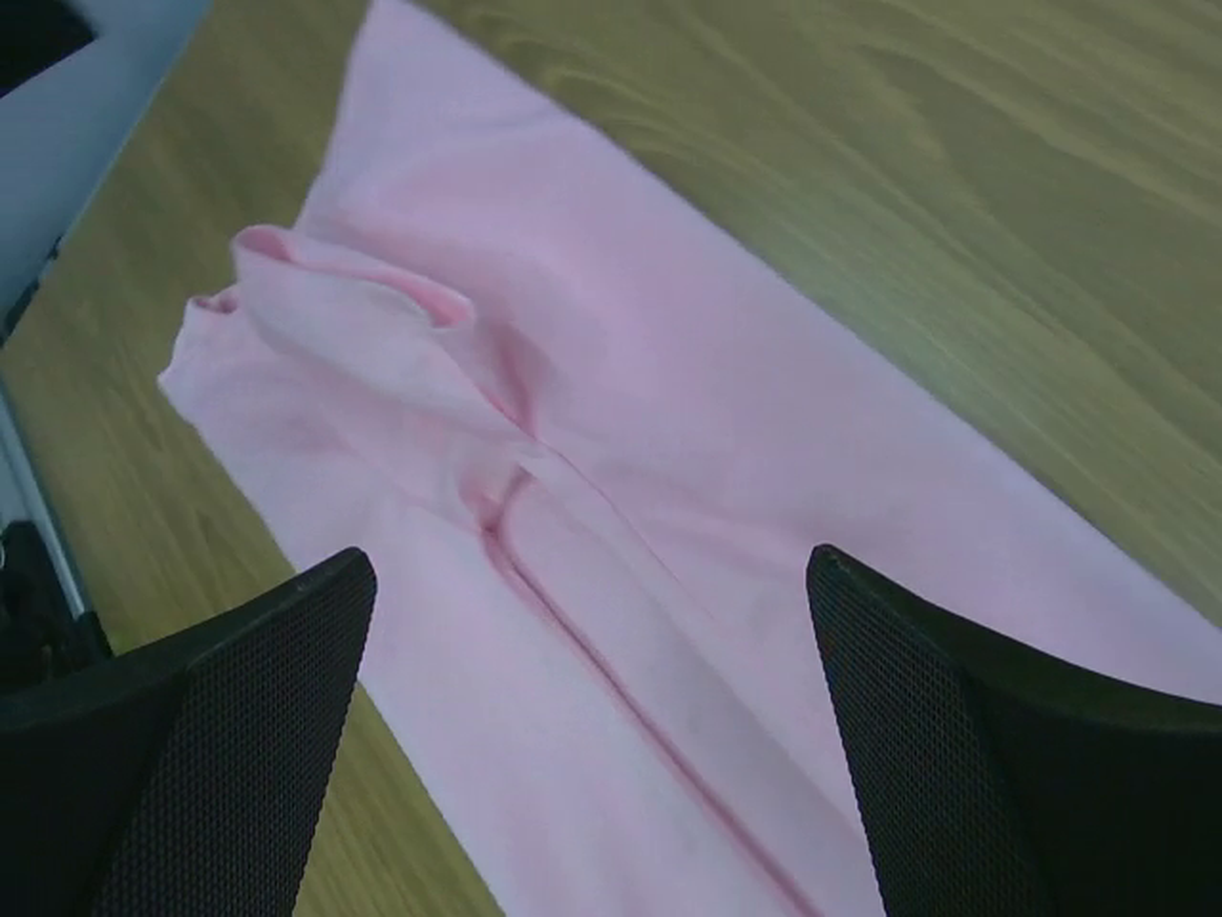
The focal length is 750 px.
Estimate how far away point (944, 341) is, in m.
0.236
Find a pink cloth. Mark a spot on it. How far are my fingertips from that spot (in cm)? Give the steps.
Where the fingertips would meet: pixel (585, 561), depth ≈ 14.9 cm
Pink cloth: pixel (503, 373), depth ≈ 30.2 cm
Forward = object depth − fingertip depth = 30.2 − 14.9 = 15.3 cm
Right of the fingertips ≈ -3.9 cm
Down from the fingertips ≈ -5.5 cm
Straight-line distance = √(forward² + right² + down²) = √(15.3² + (-3.9)² + (-5.5)²) = 16.7 cm
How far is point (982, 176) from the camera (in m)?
0.235
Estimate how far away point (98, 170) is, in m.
0.528
